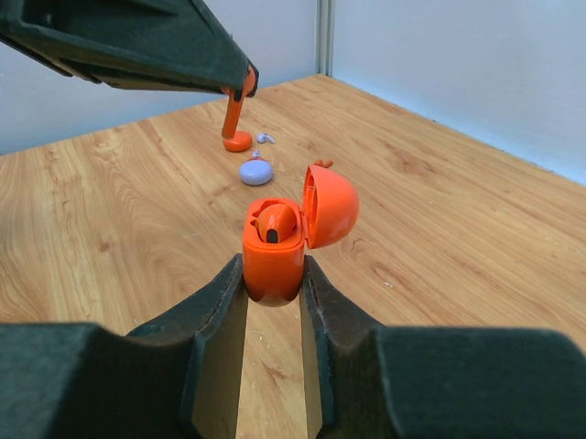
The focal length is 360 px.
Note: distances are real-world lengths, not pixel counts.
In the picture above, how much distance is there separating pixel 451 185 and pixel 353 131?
21.0cm

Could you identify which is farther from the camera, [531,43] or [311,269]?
[531,43]

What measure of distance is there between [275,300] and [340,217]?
0.114 ft

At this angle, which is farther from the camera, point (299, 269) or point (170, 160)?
point (170, 160)

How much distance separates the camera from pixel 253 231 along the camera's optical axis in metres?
0.117

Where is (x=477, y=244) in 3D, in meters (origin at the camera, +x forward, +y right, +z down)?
(0.413, 0.218, 0.032)

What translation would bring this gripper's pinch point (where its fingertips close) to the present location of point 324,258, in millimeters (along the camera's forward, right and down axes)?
(253, 45, 27)

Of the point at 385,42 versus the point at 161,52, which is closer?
the point at 161,52

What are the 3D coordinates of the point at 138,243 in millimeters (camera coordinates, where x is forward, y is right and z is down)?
(429, -183, 32)

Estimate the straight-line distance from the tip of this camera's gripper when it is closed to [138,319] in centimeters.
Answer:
25.4

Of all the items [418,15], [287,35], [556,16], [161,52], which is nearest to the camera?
[161,52]

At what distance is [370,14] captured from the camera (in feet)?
2.408

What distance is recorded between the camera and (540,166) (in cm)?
53.7

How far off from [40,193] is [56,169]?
2.67 inches

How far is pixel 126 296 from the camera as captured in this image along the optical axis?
0.366 metres

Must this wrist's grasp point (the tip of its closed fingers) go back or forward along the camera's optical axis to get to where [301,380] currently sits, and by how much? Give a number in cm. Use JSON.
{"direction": "forward", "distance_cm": 14.6}

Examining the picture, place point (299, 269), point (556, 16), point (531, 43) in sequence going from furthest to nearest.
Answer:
point (531, 43) → point (556, 16) → point (299, 269)

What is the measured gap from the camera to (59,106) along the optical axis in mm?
638

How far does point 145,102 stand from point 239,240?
45.2 centimetres

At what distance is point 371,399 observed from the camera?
0.132 ft

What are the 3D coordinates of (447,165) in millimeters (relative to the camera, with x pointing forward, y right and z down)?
(549, 243, -81)

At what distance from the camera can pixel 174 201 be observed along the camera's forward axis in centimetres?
49.2

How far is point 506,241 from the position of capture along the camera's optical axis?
415mm

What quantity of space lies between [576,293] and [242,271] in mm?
387

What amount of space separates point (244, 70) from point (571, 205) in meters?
0.509

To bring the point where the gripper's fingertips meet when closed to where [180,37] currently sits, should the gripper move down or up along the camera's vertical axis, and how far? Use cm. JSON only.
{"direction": "up", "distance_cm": 8.9}

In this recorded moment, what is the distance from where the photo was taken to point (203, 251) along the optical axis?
1.362 feet
